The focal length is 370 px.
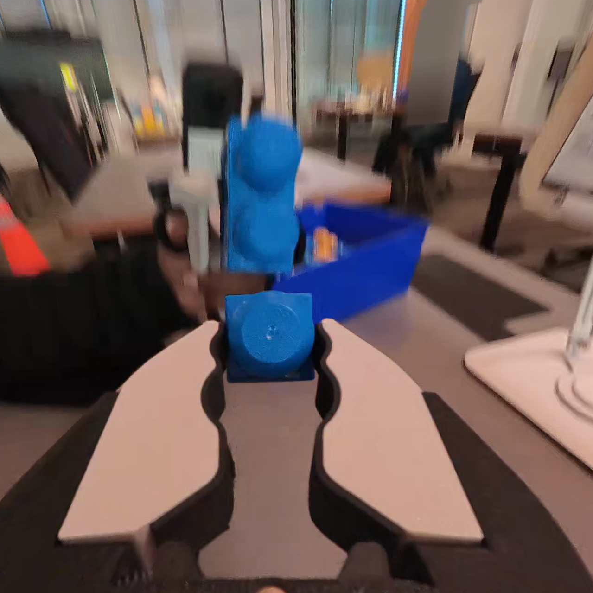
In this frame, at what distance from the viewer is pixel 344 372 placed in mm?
100

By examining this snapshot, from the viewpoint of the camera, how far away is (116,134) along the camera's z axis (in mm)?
4663

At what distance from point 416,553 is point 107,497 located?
0.178 ft

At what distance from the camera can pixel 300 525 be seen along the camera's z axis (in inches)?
9.89

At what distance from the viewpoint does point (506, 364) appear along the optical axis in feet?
1.369

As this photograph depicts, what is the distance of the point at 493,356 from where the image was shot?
16.86 inches

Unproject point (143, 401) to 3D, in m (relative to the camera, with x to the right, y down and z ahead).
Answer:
(-0.037, 0.026, 0.085)

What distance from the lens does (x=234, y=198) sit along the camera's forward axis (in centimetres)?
16.8

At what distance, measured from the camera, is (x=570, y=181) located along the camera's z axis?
369mm

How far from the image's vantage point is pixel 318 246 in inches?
24.00

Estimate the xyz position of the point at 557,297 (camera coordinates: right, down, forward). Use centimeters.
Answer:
(36.5, 0.8, 56.3)

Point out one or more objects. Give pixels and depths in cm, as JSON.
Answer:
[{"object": "small blue one-stud block", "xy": [269, 338], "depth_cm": 11.1}]

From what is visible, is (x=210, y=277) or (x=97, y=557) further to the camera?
(x=210, y=277)

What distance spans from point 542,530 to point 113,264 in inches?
14.91

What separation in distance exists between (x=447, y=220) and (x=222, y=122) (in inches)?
134.30

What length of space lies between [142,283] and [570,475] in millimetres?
398
